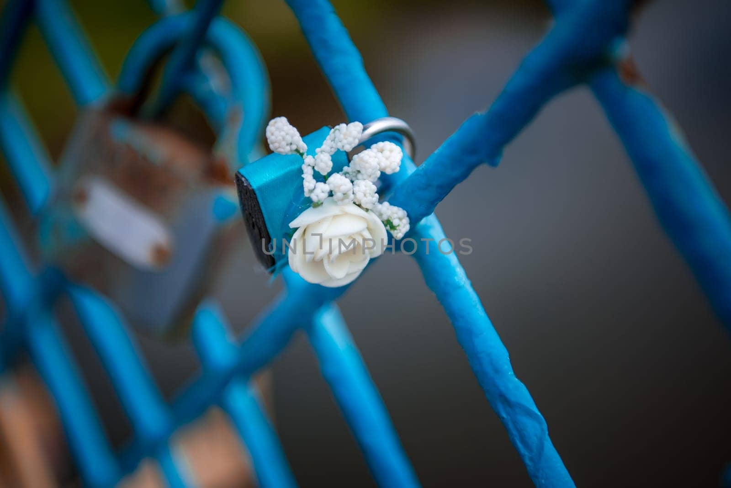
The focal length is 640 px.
I'm curious how wide the white rose at (334, 242) is. [metres]
~0.023 meters.
Tell me how long the white flower cluster at (349, 175) is, end to end. [metres]
~0.038 meters.
